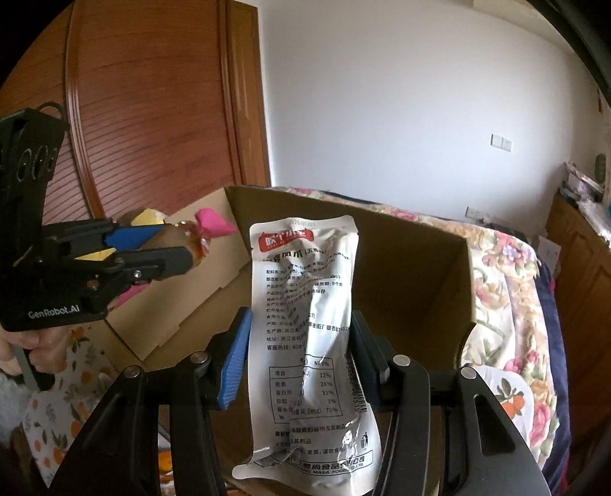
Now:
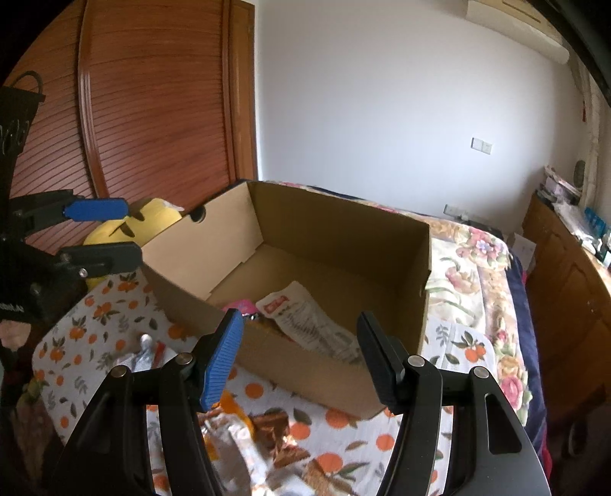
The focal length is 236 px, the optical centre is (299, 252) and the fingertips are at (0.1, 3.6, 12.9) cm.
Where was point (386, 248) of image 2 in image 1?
[406, 270]
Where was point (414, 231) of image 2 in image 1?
[445, 246]
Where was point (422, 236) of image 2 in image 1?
[456, 252]
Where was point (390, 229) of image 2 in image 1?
[412, 241]
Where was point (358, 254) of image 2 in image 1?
[368, 276]
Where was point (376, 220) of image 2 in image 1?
[393, 229]
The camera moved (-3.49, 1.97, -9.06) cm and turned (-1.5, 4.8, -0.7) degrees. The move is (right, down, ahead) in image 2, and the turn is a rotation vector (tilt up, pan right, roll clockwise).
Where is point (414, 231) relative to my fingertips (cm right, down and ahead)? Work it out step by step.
Same point in image 1: (445, 246)
Lens distortion: too large to triangulate
Estimated depth ≈ 29.5 cm
Right of the camera ≈ 15.8 cm
Down from the camera ≈ -2.8 cm
From the fingertips = (right, down, depth) - fingertips = (15.8, -2.8, 29.5) - (0.1, 3.6, 12.9) = (15.7, -6.4, 16.6) cm
Between the fingers? no
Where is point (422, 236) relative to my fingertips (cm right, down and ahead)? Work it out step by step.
Same point in image 1: (456, 252)
Lens distortion: too large to triangulate
Estimated depth ≈ 29.2 cm
Right of the camera ≈ 16.8 cm
Down from the camera ≈ -2.1 cm
From the fingertips = (right, down, depth) - fingertips = (16.8, -2.1, 29.2) - (0.1, 3.6, 12.9) = (16.7, -5.7, 16.3) cm
Between the fingers? no
